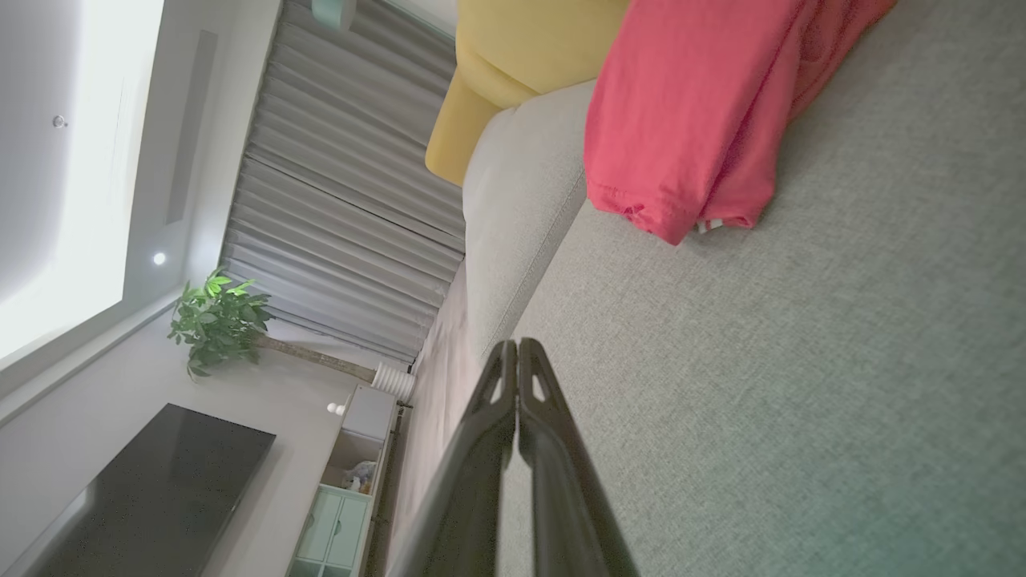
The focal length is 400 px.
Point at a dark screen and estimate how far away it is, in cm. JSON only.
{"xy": [152, 488], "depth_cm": 204.6}
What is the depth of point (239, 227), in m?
3.533
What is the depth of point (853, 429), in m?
0.118
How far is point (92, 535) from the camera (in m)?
1.737
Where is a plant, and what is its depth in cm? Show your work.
Pixel: (217, 320)
Opposite edges: (203, 376), (232, 280)
Size in pixels = sqrt((232 - 203)**2 + (376 - 280)**2) = 100 px
Physical size ~ 79.2 cm
Distance from the camera = focal length * physical size / size in pixels = 400 * 79.2 / 100 = 316.8 cm
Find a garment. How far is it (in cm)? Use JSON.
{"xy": [689, 112], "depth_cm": 19.3}
